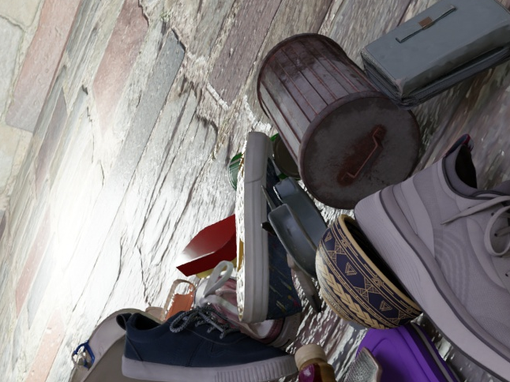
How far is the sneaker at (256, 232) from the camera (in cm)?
85.1
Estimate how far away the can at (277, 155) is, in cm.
96.0
